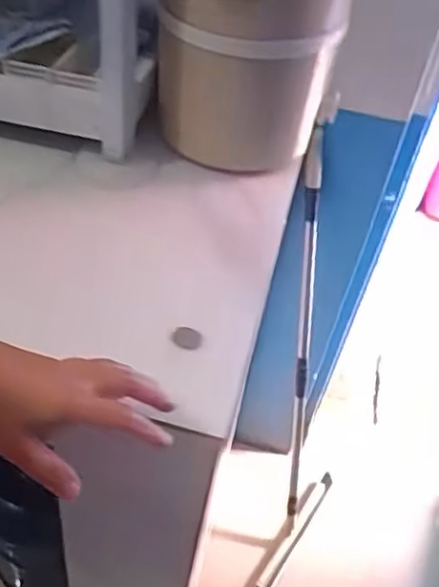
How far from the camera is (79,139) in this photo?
826 mm

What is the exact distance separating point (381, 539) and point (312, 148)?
922 millimetres

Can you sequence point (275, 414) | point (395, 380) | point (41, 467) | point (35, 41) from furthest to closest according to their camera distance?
point (395, 380) > point (275, 414) > point (35, 41) > point (41, 467)

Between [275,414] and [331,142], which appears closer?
[331,142]

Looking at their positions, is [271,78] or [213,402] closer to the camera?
[213,402]

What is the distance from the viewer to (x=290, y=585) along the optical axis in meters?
1.38

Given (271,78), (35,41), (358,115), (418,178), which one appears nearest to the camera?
(271,78)

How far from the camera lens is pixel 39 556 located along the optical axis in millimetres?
1061

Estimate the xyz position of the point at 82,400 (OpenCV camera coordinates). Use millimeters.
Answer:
(-103, 80, 482)

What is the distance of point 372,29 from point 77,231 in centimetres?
44.5

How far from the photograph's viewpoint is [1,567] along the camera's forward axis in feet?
4.23

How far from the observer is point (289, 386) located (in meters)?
1.22

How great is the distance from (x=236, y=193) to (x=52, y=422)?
1.427 feet

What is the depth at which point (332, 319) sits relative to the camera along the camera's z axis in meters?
1.27

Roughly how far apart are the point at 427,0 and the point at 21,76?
1.614ft

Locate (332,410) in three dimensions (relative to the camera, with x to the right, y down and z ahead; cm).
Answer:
(30.6, 32.4, 185.0)

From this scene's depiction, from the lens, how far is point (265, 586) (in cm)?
136.3

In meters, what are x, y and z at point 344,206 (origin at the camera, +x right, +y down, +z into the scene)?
(0.204, -0.142, 1.137)

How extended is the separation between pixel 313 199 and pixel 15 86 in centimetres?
48.7

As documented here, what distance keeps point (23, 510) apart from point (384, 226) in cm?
76.6

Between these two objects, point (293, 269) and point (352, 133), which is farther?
point (293, 269)

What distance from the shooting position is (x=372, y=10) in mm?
835

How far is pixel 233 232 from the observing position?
787 mm
